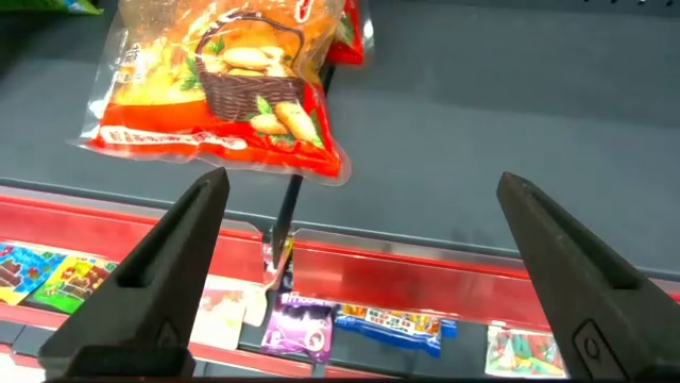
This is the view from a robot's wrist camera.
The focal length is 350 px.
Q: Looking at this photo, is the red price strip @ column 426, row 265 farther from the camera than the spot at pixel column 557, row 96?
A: No.
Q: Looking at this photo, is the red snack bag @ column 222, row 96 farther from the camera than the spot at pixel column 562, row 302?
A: Yes.
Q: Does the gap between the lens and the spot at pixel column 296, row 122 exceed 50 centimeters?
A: No.
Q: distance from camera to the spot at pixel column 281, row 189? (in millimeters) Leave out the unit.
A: 214
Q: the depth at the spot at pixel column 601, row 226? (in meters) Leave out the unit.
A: 0.204
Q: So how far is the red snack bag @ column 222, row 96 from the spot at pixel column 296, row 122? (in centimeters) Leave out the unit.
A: 4.6
